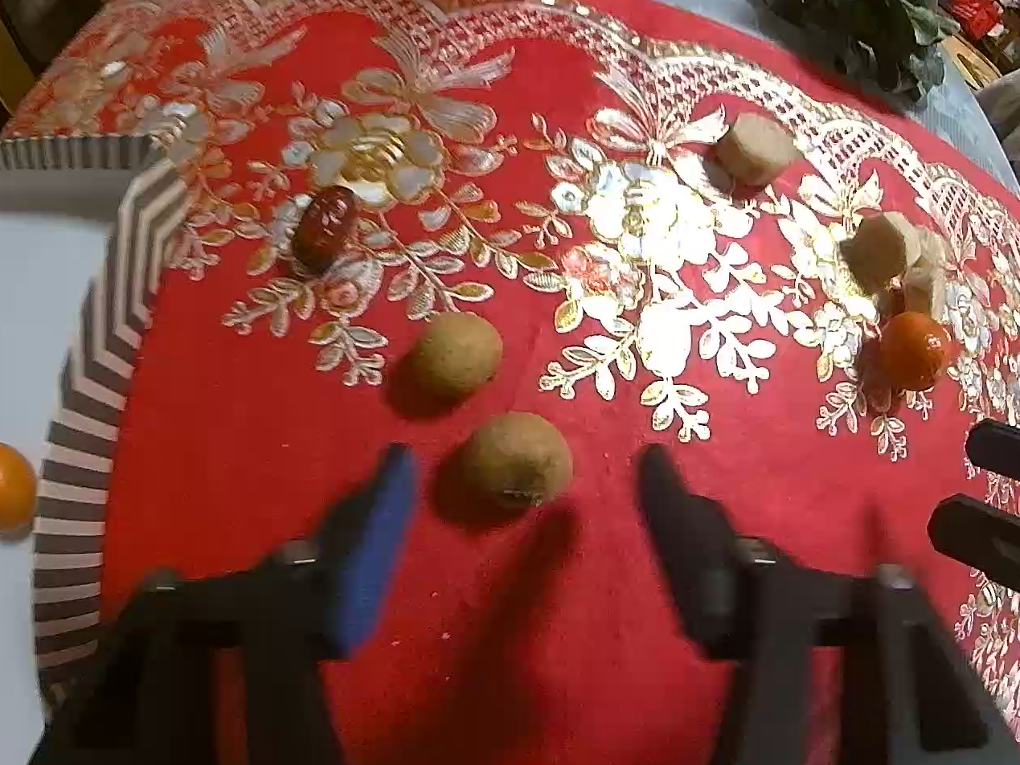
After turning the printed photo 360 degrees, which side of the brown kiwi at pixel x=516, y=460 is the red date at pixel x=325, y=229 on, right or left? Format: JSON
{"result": "left"}
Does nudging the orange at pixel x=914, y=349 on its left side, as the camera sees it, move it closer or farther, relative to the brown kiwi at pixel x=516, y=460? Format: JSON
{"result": "farther"}
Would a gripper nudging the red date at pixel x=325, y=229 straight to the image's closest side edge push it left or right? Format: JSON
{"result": "left"}
